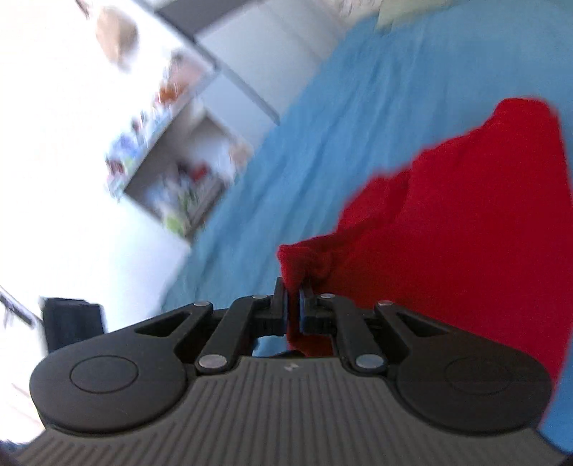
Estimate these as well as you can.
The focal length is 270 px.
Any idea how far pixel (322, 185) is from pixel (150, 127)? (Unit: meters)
1.108 m.
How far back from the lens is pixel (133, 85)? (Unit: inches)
42.9 in.
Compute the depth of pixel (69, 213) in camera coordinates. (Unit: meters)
1.022 m.
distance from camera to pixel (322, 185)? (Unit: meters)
0.424 m.
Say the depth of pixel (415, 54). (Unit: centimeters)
49.7 cm.
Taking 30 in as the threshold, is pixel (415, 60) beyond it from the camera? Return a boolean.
False
